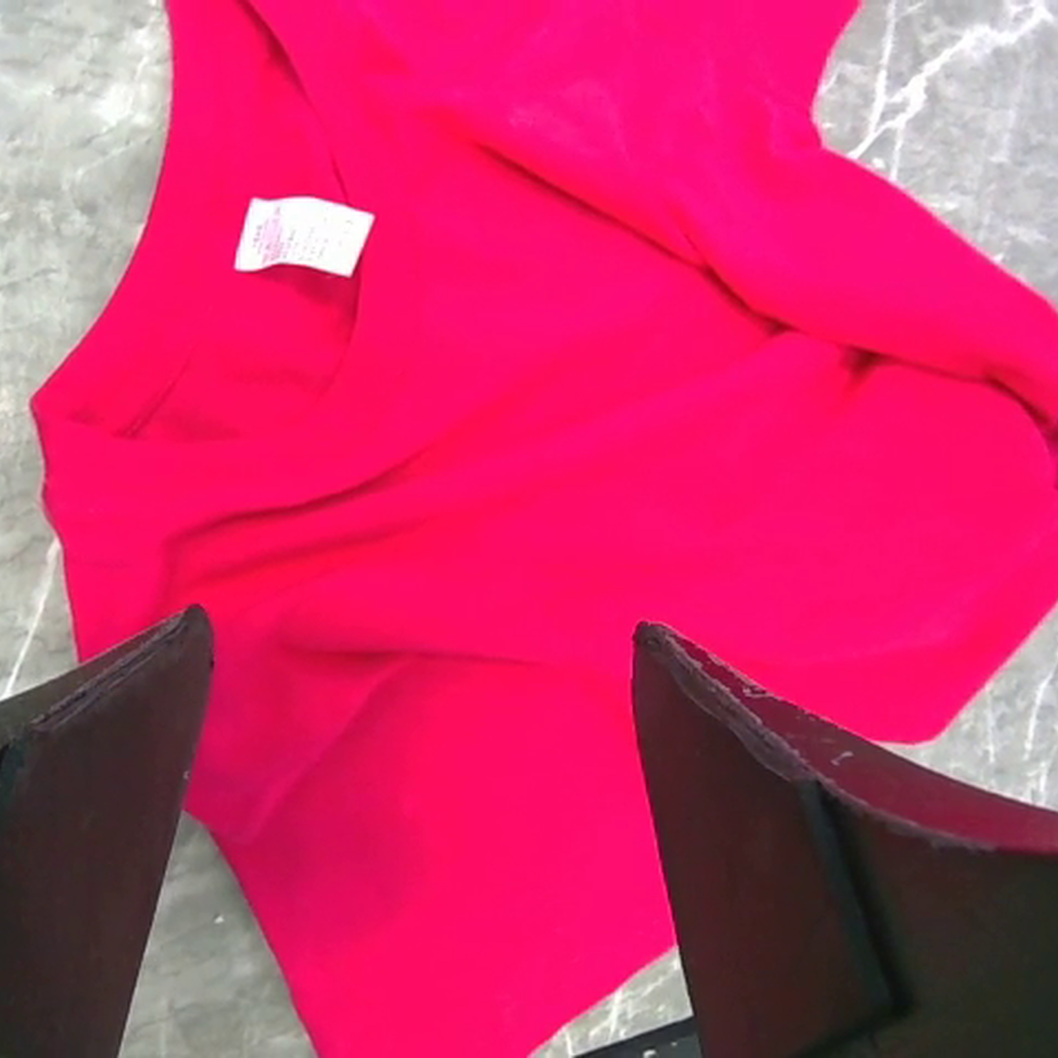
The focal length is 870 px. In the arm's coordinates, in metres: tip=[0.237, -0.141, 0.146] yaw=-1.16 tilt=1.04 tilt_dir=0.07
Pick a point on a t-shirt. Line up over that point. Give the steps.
T-shirt: pixel (589, 441)
Where the gripper would land: (225, 614)
Error right in the image ≈ 0.135 m
Error up in the image ≈ 0.064 m
Image right, in the arm's axes = (cos(yaw), sin(yaw)) = (cos(-1.16), sin(-1.16)) = (0.399, -0.917)
Image up, in the arm's axes = (-sin(yaw), cos(yaw)) = (0.917, 0.399)
Move = error right · image right + error up · image up = 0.135 · (0.399, -0.917) + 0.064 · (0.917, 0.399) = (0.113, -0.098) m
Goal = tip + move = (0.237, -0.141) + (0.113, -0.098) = (0.350, -0.239) m
Length of the move = √(0.113² + (-0.098)²) = 0.150 m
Lined up before the move (within 0.02 m)? 0.150 ≥ 0.02, so no
